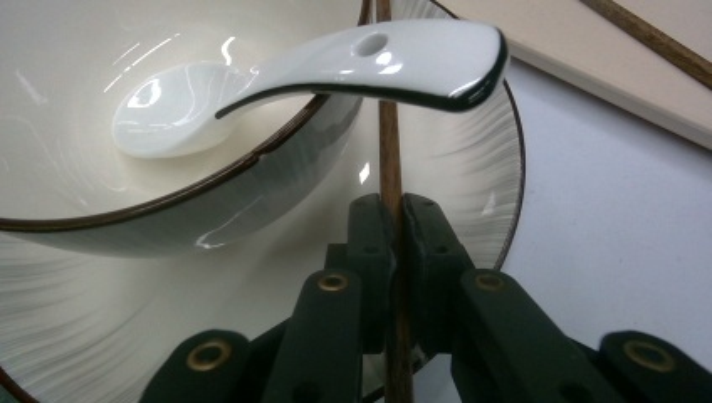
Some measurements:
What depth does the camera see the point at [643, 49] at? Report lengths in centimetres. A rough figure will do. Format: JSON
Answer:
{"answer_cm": 17}
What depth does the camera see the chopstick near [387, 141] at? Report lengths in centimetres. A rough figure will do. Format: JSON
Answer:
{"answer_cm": 11}
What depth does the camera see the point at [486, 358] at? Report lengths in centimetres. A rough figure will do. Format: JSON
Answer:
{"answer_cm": 6}
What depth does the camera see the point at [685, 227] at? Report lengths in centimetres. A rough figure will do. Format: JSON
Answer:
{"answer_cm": 13}
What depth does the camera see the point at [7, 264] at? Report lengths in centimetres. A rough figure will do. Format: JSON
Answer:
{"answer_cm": 12}
